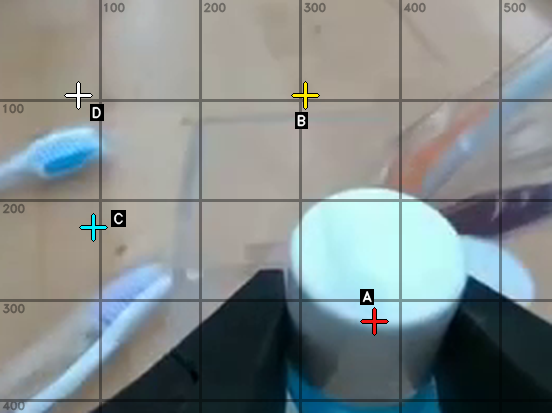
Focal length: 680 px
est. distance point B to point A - 26.7 cm
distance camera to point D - 33.0 cm
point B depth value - 34.1 cm
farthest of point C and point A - Point C
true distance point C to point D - 9.4 cm
